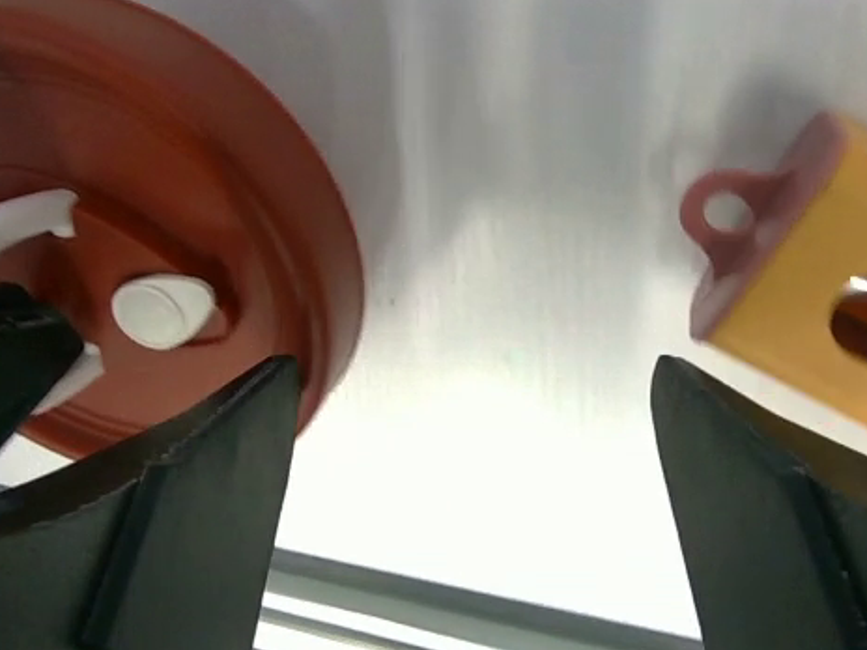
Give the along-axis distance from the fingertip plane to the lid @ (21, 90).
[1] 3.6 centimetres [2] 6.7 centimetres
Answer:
[1] 3.6 centimetres
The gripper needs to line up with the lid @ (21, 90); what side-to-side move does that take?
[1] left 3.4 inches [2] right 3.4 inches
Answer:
[1] left 3.4 inches
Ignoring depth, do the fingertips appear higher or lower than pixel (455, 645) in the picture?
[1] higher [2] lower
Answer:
[1] higher
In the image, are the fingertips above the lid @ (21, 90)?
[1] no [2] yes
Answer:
[1] no
